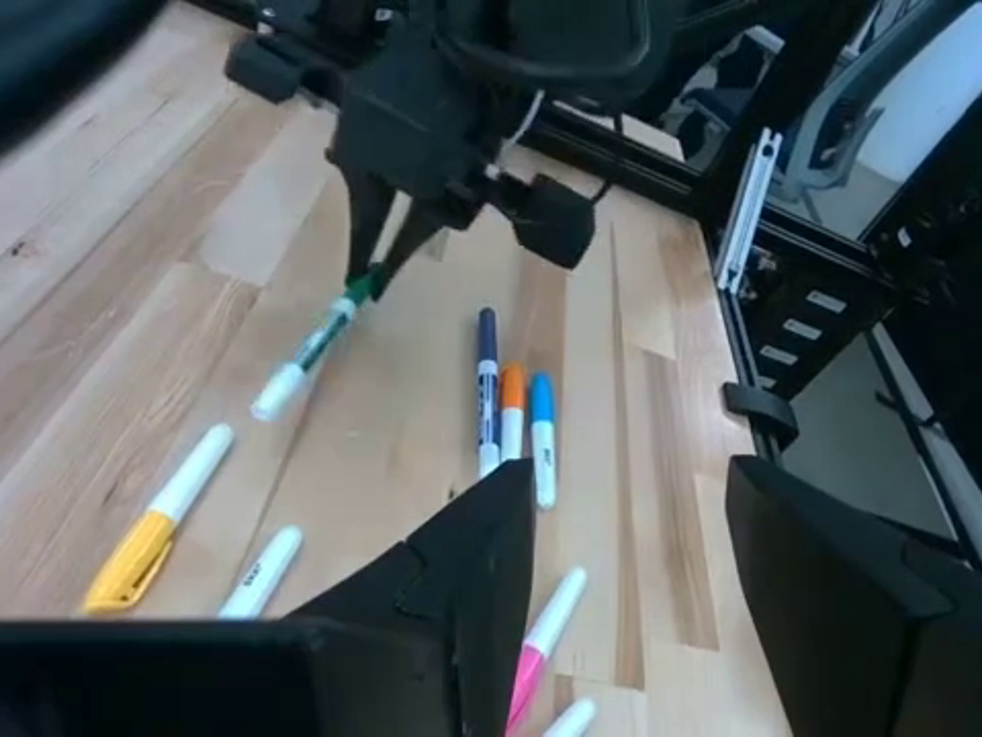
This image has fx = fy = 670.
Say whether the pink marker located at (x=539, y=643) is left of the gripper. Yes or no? yes
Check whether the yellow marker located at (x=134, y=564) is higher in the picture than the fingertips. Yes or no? no
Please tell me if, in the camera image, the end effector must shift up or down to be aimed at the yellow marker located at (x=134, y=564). down
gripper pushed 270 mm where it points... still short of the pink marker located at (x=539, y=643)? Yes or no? no
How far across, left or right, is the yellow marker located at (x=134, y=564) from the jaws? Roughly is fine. left: 167 mm
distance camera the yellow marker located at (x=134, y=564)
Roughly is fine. ~232 mm
